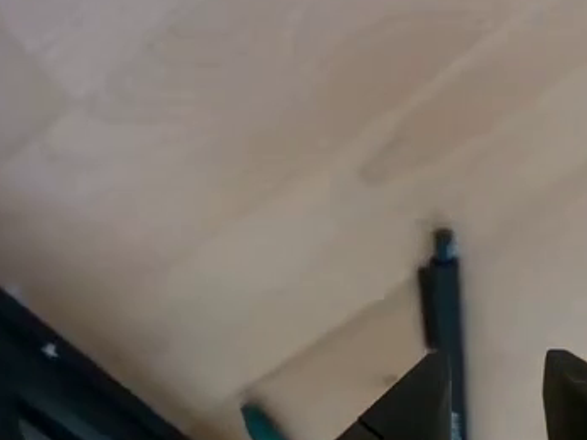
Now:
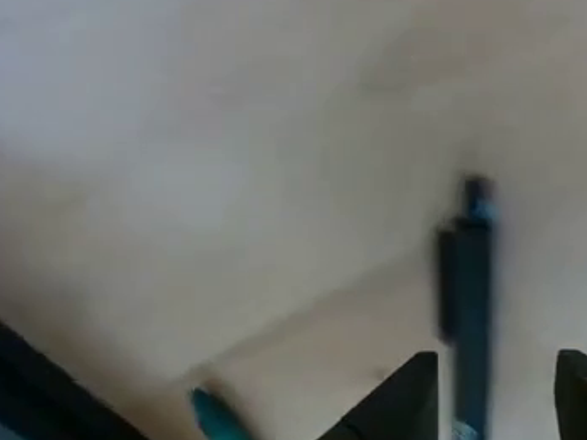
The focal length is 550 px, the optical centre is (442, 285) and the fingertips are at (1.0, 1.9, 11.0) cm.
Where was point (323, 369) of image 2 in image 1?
[340, 380]
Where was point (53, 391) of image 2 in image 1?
[138, 416]
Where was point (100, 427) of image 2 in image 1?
out of view
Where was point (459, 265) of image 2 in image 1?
[436, 292]
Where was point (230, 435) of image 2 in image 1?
out of view
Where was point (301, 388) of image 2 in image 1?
[323, 397]
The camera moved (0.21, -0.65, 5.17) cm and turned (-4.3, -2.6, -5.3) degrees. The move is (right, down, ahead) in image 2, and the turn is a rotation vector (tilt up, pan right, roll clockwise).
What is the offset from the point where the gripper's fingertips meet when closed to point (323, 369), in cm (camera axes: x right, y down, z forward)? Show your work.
Same point in image 1: (340, 380)
Lens distortion: small
With the camera's turn undone = (340, 380) rotated by (4.3, 2.6, 5.3) degrees = (360, 329)
Shift in y = 329 - 369 = -40 px
Pixels from centre = 329 - 285 = 44 px
Depth = (focal length * move down - pixels from centre * move ahead) / shift = (550 * (-0.65) - 44 * 5.17) / (-40) = (-357.5 - 227.48) / (-40) = -584.98 / (-40) = 14.6 cm
Right of the camera = (x - centre x) * depth / focal length = (323 - 442) * 14.6 / 550 = -3.2 cm
Down from the camera = (y - centre y) * depth / focal length = (369 - 285) * 14.6 / 550 = 2.2 cm
Offset = (right, down, depth) - fingertips = (-3.2, 2.2, 14.6) - (1.0, 1.9, 11.0) = (-4.2, 0.3, 3.6) cm
Would closing now pinch that exact spot? no
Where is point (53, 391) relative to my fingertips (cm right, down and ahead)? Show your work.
Same point in image 1: (138, 416)
Lens distortion: small
With the camera's turn undone = (138, 416) rotated by (4.3, 2.6, 5.3) degrees = (165, 344)
Shift in x = 165 - 53 = 112 px
Pixels from centre = 165 - 442 = -277 px
Depth = (focal length * move right - pixels from centre * move ahead) / shift = (550 * 0.21 - (-277) * 5.17) / 112 = (115.5 - (-1432.09)) / 112 = 1547.59 / 112 = 13.8 cm
Right of the camera = (x - centre x) * depth / focal length = (53 - 442) * 13.8 / 550 = -9.8 cm
Down from the camera = (y - centre y) * depth / focal length = (391 - 285) * 13.8 / 550 = 2.7 cm
Offset = (right, down, depth) - fingertips = (-9.8, 2.7, 13.8) - (1.0, 1.9, 11.0) = (-10.8, 0.8, 2.8) cm
Would closing now pinch that exact spot? no
